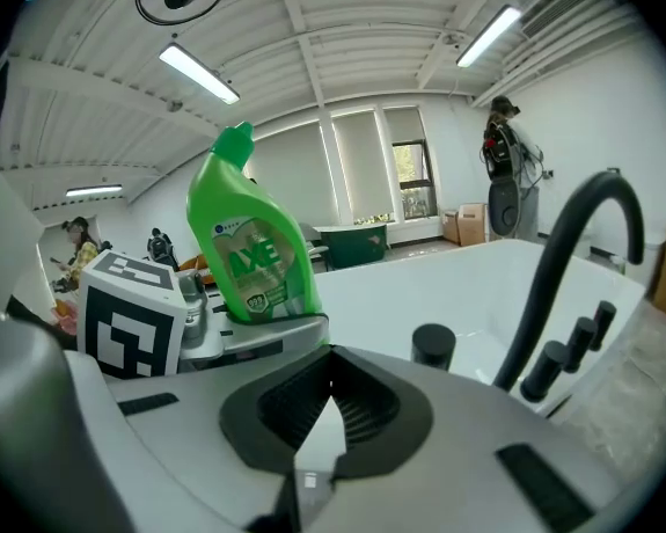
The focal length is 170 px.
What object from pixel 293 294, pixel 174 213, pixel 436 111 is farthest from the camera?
pixel 174 213

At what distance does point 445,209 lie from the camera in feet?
8.85

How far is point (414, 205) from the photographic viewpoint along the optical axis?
3.00m

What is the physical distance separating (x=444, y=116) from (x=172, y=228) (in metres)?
6.00

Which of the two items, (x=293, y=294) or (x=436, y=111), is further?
(x=436, y=111)

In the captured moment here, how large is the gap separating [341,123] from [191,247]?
12.797 feet

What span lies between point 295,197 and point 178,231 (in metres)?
2.81

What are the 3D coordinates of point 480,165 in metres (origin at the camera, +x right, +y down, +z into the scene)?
(2.631, -1.790, 2.281)

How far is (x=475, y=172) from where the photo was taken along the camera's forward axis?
234.7 cm

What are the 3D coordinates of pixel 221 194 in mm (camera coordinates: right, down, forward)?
(-77, -50, 103)

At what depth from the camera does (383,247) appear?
2.53 meters

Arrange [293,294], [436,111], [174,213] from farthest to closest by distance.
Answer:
[174,213], [436,111], [293,294]

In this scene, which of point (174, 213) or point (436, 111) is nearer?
point (436, 111)

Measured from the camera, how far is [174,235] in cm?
312.7

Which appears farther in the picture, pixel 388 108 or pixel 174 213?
pixel 174 213

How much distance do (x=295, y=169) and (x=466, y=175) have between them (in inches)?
118.99

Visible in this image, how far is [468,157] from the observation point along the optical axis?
7.540 feet

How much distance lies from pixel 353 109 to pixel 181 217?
404.5 cm

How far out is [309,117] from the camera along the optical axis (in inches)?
94.45

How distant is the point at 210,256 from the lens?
0.12 metres

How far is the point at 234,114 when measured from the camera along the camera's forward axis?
2.04 meters

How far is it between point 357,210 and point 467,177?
2101 mm

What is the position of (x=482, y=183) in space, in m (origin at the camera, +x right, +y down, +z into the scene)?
(2.687, -1.468, 2.374)
